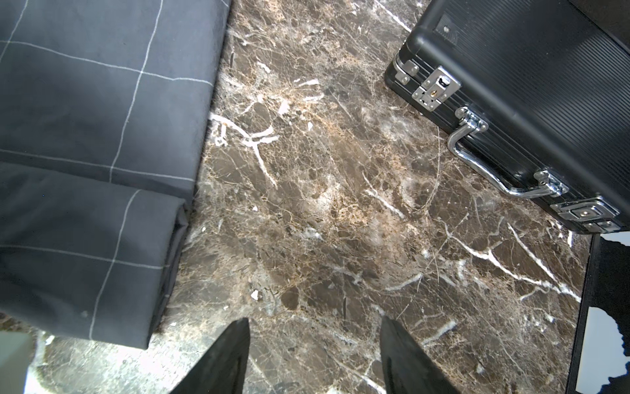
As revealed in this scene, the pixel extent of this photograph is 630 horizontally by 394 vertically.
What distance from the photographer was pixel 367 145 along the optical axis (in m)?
0.23

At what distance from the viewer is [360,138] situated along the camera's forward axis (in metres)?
0.24

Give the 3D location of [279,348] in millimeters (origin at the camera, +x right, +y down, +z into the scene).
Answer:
(-26, 112, 180)

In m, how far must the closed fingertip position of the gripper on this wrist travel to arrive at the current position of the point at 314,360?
0.12

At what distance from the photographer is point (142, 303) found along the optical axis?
162 mm

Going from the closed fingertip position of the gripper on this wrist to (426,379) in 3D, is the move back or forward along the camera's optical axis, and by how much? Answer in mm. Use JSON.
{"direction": "back", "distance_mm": 34}

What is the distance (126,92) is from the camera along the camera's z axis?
0.19 metres

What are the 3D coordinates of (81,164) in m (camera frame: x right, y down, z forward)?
(-0.185, -0.027, 0.176)

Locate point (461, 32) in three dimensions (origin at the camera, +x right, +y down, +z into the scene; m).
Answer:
(0.140, -0.148, 0.206)

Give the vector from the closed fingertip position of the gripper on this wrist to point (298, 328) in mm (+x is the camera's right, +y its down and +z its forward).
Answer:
(-12, 50, 91)

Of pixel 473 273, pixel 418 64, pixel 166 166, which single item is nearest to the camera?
pixel 166 166

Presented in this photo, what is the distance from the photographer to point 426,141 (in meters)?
0.25

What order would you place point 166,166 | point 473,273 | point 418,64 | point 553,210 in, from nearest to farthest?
point 166,166, point 418,64, point 473,273, point 553,210

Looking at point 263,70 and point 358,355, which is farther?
point 263,70

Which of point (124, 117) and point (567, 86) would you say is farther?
point (567, 86)

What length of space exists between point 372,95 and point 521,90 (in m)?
0.14

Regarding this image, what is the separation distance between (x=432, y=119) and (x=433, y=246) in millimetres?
133

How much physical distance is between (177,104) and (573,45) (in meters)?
0.42

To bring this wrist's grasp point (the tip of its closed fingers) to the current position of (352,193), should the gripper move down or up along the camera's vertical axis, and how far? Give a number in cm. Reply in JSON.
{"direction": "up", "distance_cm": 5.8}

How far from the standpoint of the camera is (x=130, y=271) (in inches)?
6.47

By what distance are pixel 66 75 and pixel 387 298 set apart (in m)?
0.33

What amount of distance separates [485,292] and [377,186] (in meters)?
0.15

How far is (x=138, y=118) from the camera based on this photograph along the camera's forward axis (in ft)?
0.63

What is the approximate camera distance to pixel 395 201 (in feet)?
0.75

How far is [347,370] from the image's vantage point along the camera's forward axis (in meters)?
0.19

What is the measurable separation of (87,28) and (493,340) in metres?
0.47

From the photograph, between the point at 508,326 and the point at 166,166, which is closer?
the point at 166,166
